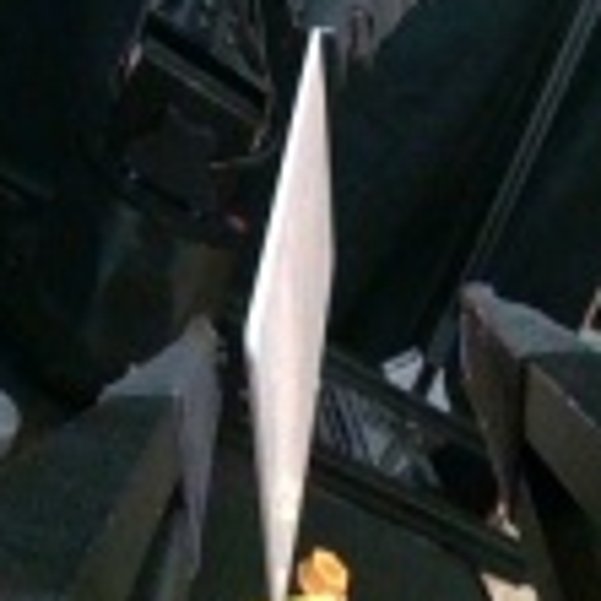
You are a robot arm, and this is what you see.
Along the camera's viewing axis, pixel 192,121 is 0.59 meters out.
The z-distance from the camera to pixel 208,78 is 0.59 meters.
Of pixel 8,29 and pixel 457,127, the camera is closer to pixel 8,29.
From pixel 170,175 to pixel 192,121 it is 0.03 meters.
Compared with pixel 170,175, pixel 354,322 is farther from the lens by 0.40 meters.
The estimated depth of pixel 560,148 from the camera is 1.00 meters.
